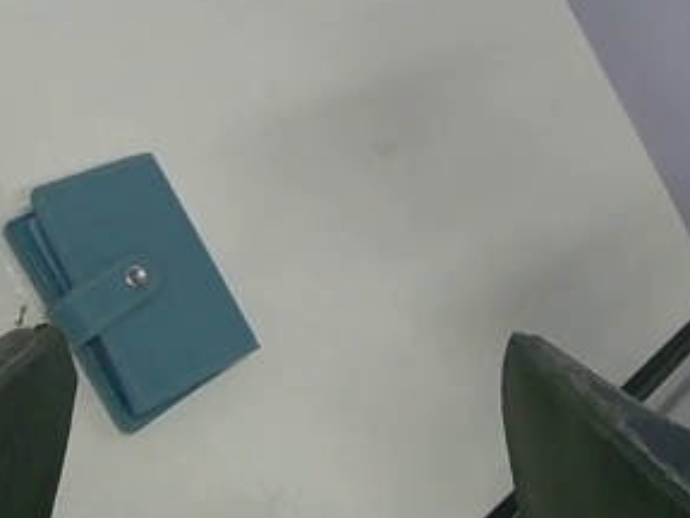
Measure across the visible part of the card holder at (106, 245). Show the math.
True size ≈ 10.6 cm
Opposite edges: (69, 179), (189, 392)
Apparent size = sqrt((189 - 69)^2 + (392 - 179)^2) = 244 px
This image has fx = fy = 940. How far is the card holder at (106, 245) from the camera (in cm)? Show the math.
Depth = focal length * true size / apparent size = 940 * 10.6 / 244 = 40.8 cm
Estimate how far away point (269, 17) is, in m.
0.541
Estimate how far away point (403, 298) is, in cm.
53.2
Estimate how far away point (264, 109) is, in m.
0.515
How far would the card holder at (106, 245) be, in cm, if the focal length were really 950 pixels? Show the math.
Depth = focal length * true size / apparent size = 950 * 10.6 / 244 = 41.3 cm
